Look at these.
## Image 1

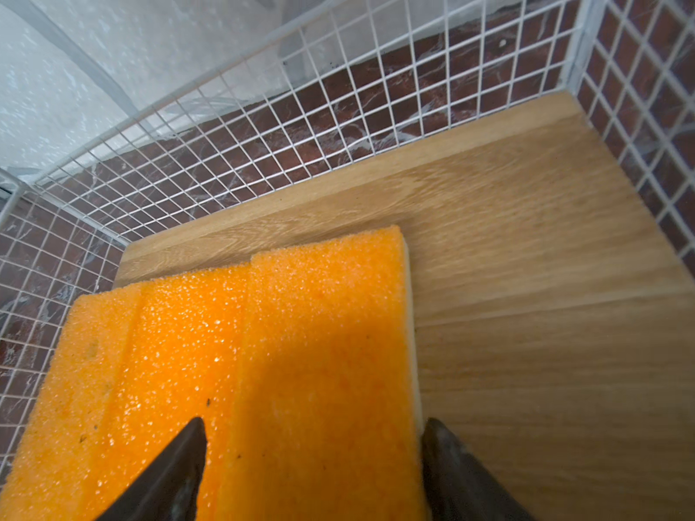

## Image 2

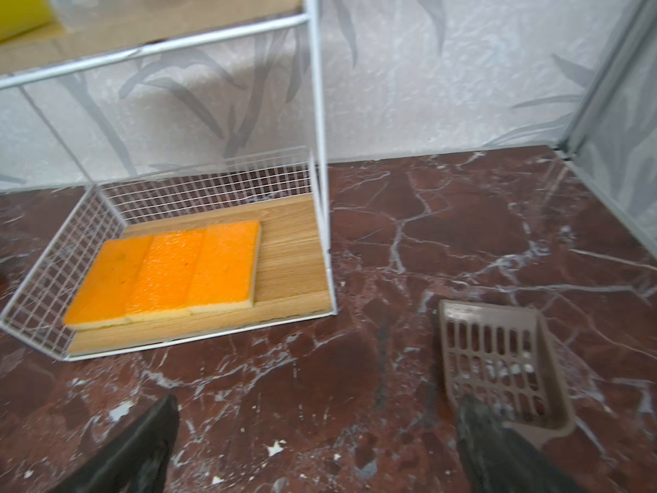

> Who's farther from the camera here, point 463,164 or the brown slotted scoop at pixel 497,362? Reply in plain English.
Of point 463,164 and the brown slotted scoop at pixel 497,362, the one with the larger depth is point 463,164.
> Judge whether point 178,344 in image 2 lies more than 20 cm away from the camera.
yes
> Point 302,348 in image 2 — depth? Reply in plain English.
The picture puts point 302,348 in image 2 at a depth of 28.4 cm.
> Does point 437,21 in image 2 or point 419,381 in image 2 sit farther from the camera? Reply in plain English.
Of point 437,21 in image 2 and point 419,381 in image 2, the more distant from the viewpoint is point 437,21 in image 2.
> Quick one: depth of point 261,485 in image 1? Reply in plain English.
The estimated depth of point 261,485 in image 1 from the camera is 9.3 cm.
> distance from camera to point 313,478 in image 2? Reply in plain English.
In camera coordinates, point 313,478 in image 2 has a depth of 21.6 cm.
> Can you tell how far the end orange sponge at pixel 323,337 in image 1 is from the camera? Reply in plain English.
The distance between the lens and the end orange sponge at pixel 323,337 in image 1 is 10.9 cm.
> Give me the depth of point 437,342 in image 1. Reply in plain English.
The distance between the lens and point 437,342 in image 1 is 11.7 cm.
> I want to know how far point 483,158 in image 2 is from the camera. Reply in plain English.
Point 483,158 in image 2 has a depth from the camera of 46.3 cm.
